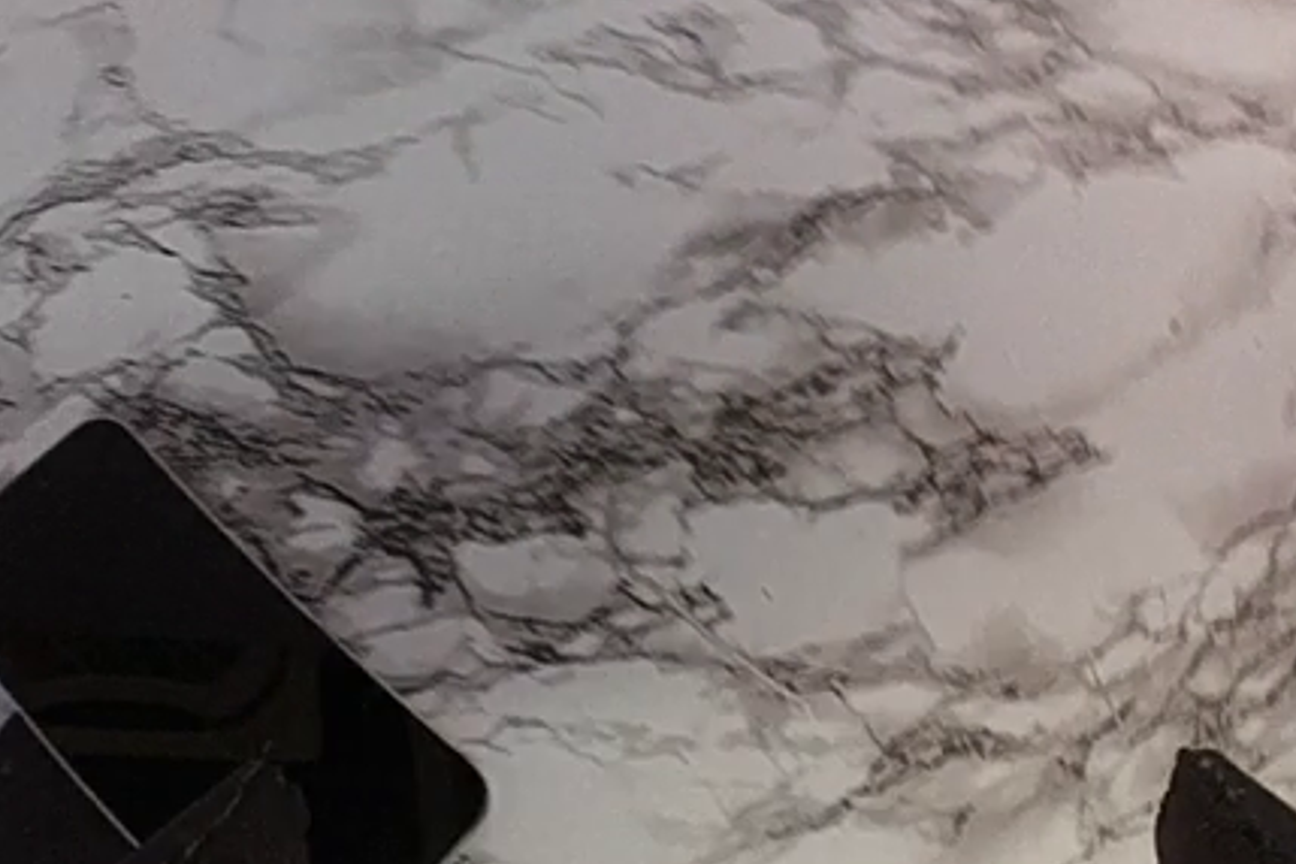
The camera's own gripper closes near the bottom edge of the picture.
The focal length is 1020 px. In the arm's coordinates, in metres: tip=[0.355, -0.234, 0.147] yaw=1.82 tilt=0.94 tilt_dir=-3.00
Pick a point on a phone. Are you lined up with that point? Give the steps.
Phone: at (134, 629)
Where the gripper would land if lowered vertically: (648, 823)
Offset right in the picture ≈ -0.126 m
Offset up in the picture ≈ 0.035 m
Picture right, in the arm's axes = (cos(yaw), sin(yaw)) = (cos(1.82), sin(1.82)) = (-0.247, 0.969)
Picture up, in the arm's axes = (-sin(yaw), cos(yaw)) = (-0.969, -0.247)
Move = offset right * picture right + offset up * picture up = -0.126 * (-0.247, 0.969) + 0.035 * (-0.969, -0.247) = (-0.003, -0.131) m
Goal = tip + move = (0.355, -0.234) + (-0.003, -0.131) = (0.352, -0.365) m
Distance to move = sqrt((-0.003)^2 + (-0.131)^2) = 0.131 m
Lined up (within 0.02 m)? 0.131 >= 0.02, so no
